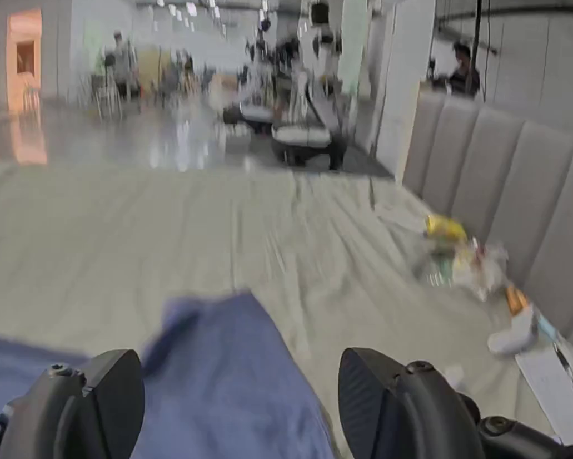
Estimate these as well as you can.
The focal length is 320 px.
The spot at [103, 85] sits 4.606 metres from the camera.
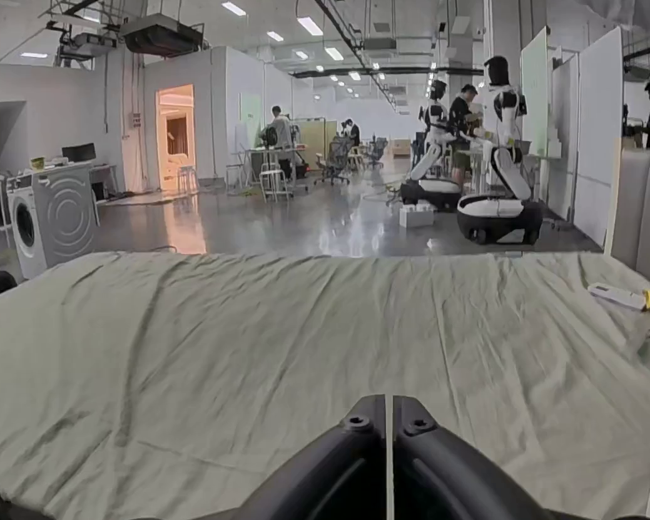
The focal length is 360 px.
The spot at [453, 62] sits 6.075 metres from the camera.
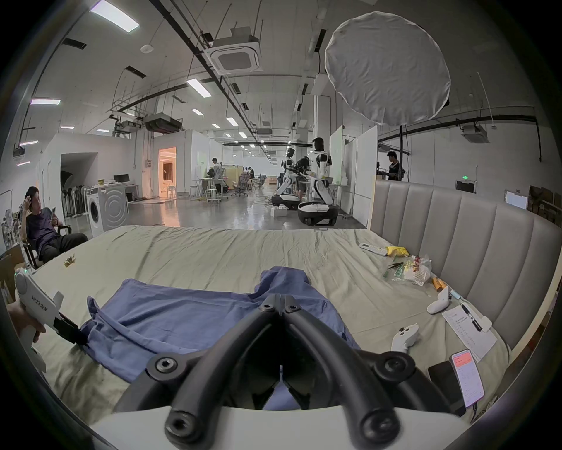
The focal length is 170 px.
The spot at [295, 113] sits 6.326 metres from the camera.
